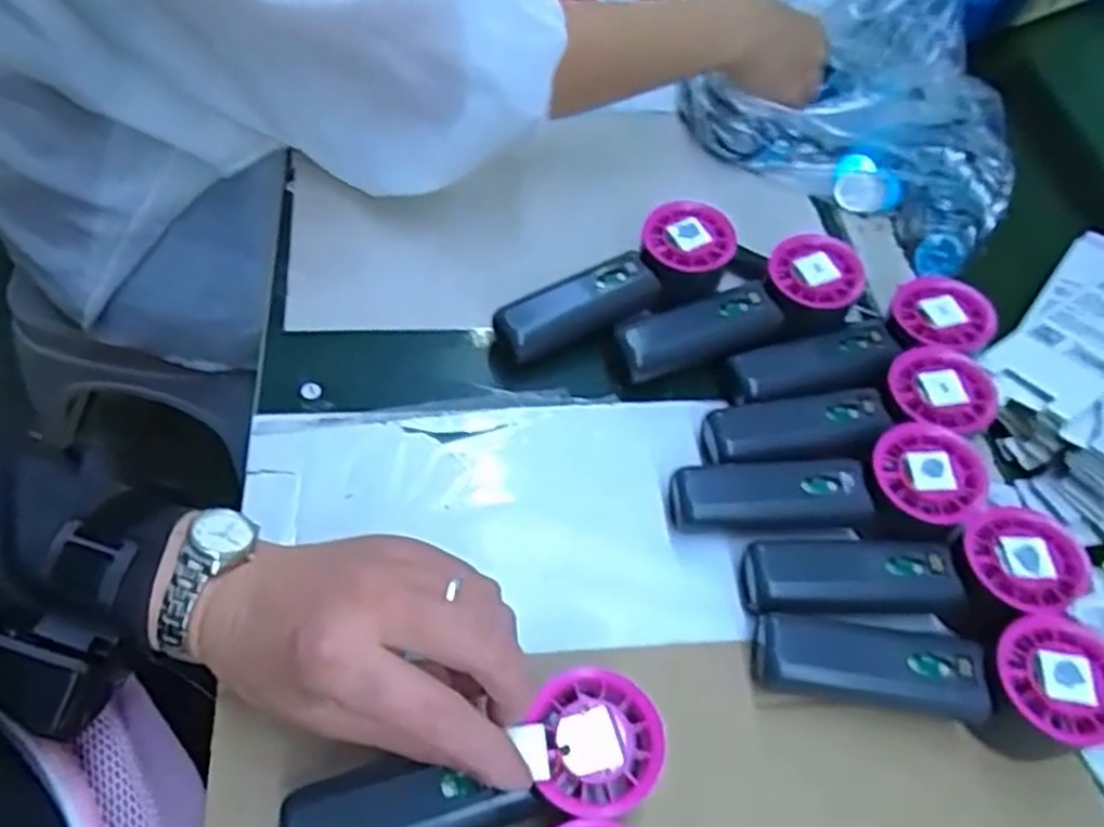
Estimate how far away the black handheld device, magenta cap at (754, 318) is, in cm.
48.2
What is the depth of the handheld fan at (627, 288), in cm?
48.5
